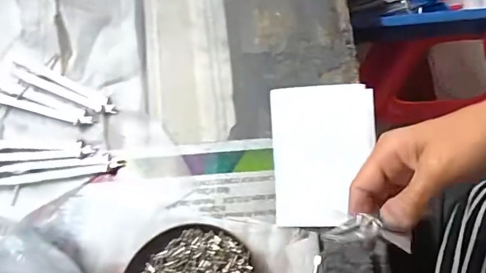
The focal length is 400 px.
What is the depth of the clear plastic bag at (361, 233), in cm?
25.4
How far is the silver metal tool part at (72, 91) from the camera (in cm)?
39.4
